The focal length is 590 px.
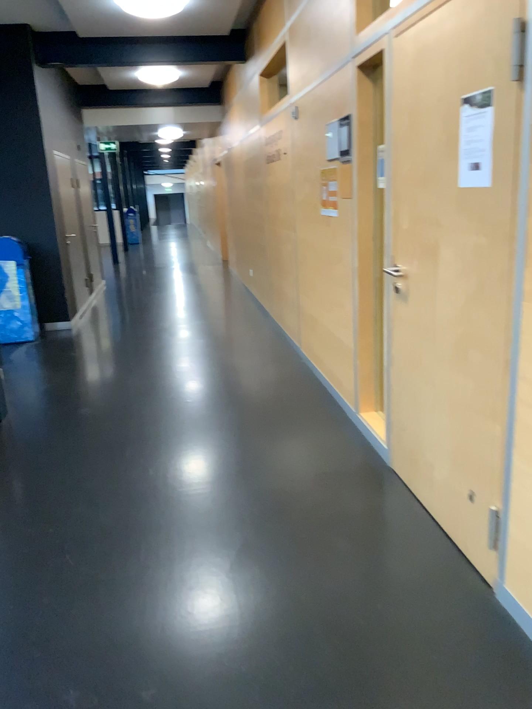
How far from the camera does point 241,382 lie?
447 cm

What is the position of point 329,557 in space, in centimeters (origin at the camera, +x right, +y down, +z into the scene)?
(26, 84, 235)

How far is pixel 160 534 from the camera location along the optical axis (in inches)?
100

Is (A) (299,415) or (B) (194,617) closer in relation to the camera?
(B) (194,617)

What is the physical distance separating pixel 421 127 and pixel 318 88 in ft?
5.16

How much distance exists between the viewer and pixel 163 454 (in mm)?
3334

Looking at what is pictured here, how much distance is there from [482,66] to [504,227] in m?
0.52

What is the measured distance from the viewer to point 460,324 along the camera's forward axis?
2.15m

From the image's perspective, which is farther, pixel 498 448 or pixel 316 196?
pixel 316 196

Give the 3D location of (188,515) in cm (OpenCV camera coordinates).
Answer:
(-35, 77, 269)

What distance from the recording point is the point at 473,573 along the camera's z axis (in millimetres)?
2193

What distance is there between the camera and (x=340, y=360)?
3783 mm

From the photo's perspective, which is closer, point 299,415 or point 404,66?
point 404,66

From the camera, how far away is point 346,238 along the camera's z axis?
3484 millimetres

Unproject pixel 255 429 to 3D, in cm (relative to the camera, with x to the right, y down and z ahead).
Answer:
(-6, 51, 361)

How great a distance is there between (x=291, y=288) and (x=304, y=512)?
2.63 meters

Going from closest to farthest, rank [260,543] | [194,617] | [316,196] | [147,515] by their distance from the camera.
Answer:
1. [194,617]
2. [260,543]
3. [147,515]
4. [316,196]

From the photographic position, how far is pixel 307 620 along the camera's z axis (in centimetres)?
200

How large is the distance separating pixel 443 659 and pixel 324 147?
292cm

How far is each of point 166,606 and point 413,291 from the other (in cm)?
161

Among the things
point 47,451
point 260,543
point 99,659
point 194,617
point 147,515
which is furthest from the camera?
point 47,451

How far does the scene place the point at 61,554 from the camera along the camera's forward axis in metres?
2.46

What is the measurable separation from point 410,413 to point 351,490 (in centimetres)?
48
